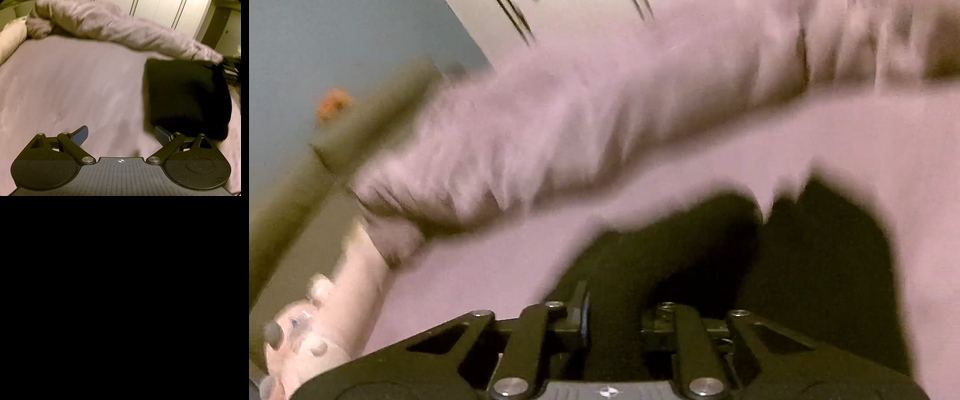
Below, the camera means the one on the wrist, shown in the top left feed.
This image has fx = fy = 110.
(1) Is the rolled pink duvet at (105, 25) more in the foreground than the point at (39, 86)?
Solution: no
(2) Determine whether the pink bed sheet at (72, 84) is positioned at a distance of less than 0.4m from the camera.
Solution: yes
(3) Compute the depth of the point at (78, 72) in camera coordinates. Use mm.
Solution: about 315mm
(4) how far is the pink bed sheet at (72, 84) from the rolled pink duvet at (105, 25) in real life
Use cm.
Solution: about 38.8cm
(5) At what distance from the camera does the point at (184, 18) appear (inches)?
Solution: about 55.8in
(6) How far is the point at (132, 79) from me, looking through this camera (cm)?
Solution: about 34.7cm
